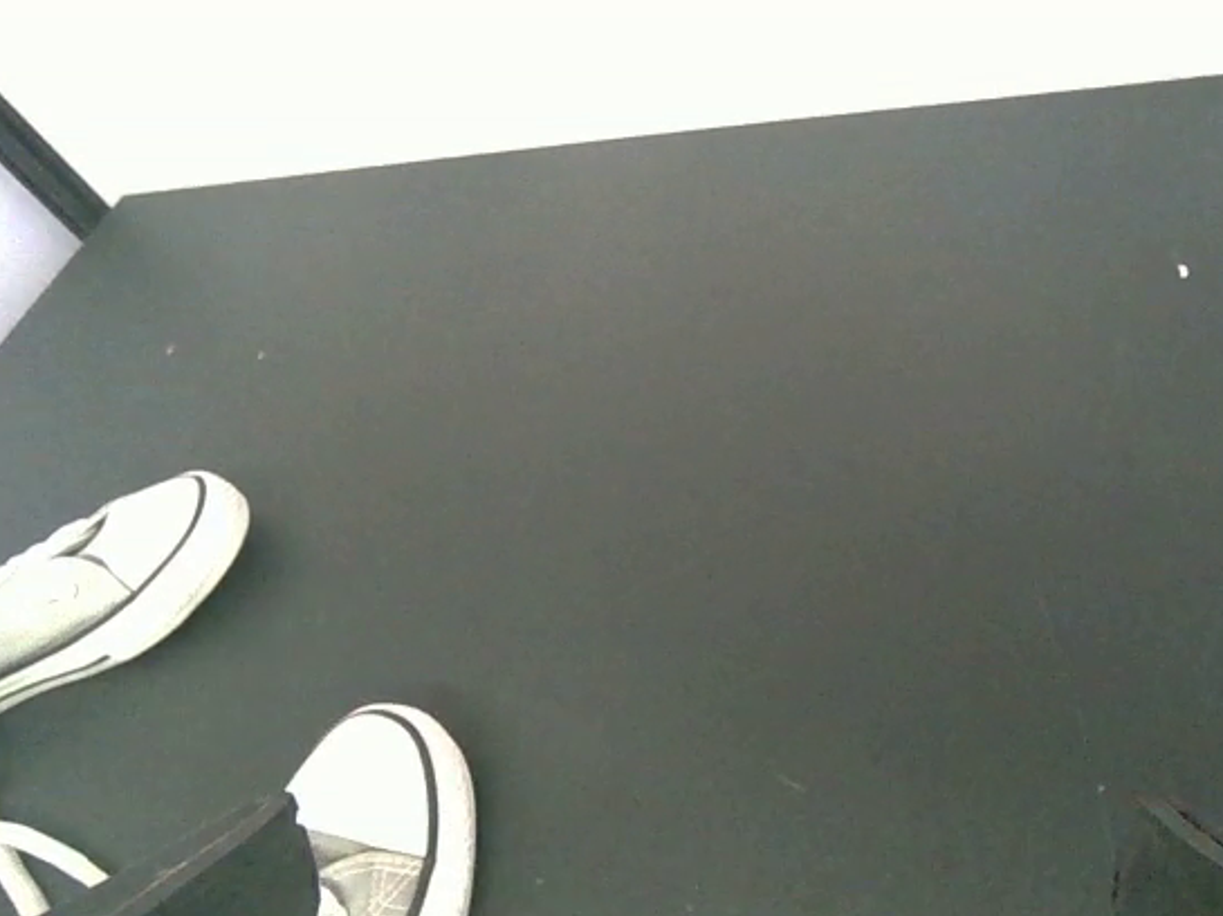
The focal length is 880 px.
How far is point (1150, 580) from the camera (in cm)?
31.7
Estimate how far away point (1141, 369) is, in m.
0.37
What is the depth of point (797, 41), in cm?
48.4
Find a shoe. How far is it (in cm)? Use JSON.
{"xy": [93, 596], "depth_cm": 41.0}
